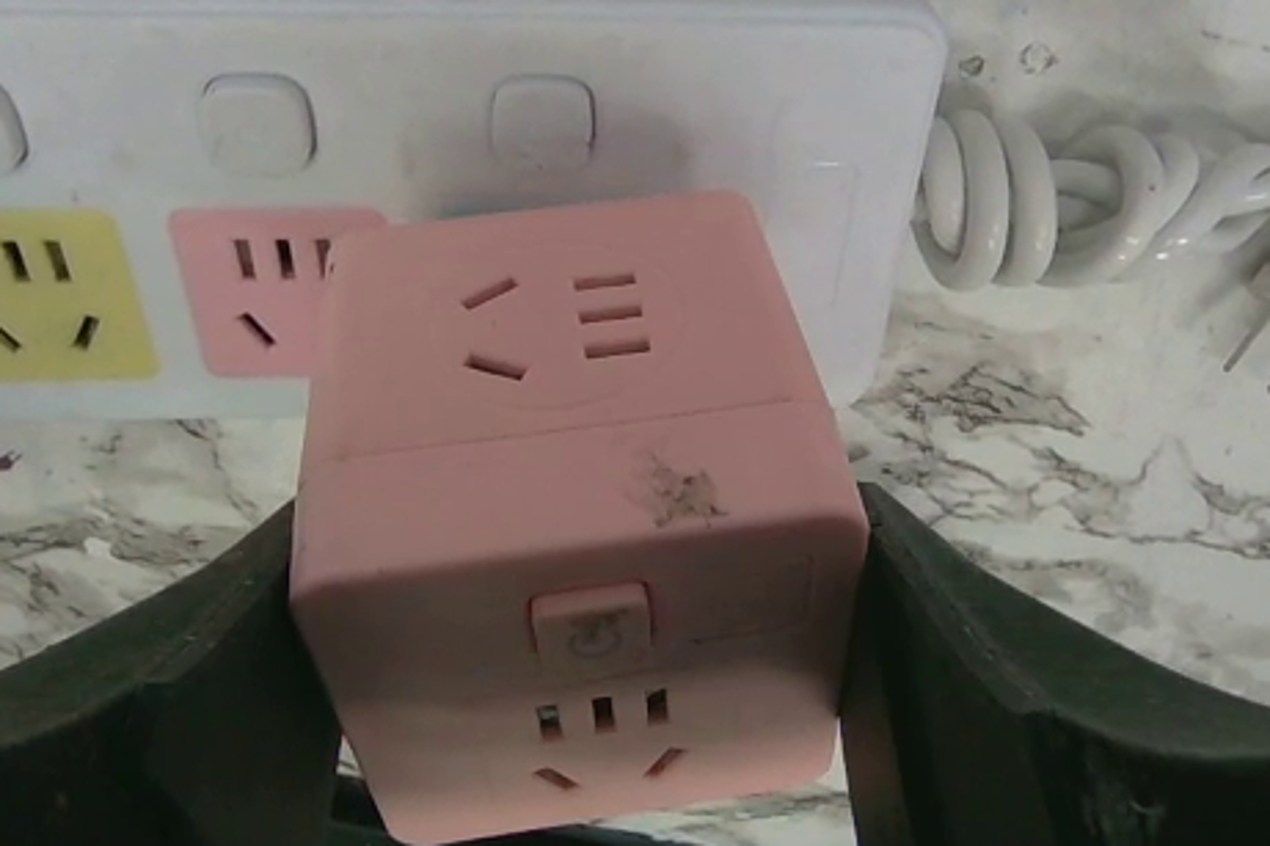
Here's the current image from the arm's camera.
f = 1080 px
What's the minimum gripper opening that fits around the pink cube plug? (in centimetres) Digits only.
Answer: 5.7
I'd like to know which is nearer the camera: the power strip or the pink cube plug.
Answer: pink cube plug
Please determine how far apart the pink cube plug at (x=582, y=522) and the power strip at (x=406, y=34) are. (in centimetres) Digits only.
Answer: 8.2
